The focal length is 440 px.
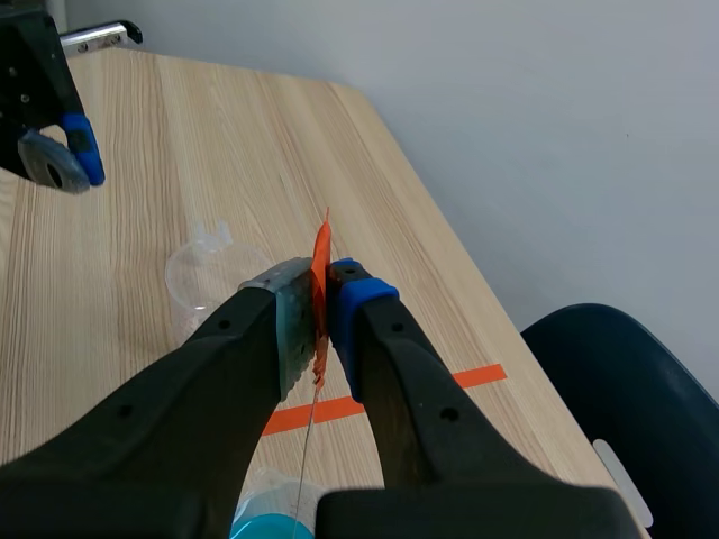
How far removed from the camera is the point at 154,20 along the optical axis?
0.910 m

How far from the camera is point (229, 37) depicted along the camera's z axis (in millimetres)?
899

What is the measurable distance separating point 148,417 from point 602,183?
1.028 metres

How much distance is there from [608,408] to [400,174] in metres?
0.467

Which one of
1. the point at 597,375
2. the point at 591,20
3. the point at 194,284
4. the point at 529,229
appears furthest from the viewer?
the point at 529,229

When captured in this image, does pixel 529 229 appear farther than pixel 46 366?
Yes

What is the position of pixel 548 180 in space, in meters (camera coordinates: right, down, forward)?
(0.395, -0.188, 0.946)

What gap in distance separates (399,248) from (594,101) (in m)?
0.518

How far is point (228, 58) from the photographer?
3.049ft

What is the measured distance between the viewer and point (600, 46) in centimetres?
76.3

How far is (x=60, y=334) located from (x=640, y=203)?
1.030m

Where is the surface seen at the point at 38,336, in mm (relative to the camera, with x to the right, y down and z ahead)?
(-286, 61, 380)

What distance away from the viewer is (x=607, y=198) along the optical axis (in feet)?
3.075

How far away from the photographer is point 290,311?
10.9 cm

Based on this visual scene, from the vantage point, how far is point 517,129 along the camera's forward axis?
89.2 cm

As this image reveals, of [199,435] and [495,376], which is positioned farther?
[495,376]

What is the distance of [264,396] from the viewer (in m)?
0.100

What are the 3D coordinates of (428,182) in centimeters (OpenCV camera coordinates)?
(14.4, -19.6, 101.8)

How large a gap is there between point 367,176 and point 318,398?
397 millimetres

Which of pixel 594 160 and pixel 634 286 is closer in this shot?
pixel 594 160

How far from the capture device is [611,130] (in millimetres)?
847

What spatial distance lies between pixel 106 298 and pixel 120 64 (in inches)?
17.82

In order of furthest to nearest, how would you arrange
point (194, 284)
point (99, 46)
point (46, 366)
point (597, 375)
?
point (597, 375) > point (194, 284) > point (46, 366) > point (99, 46)
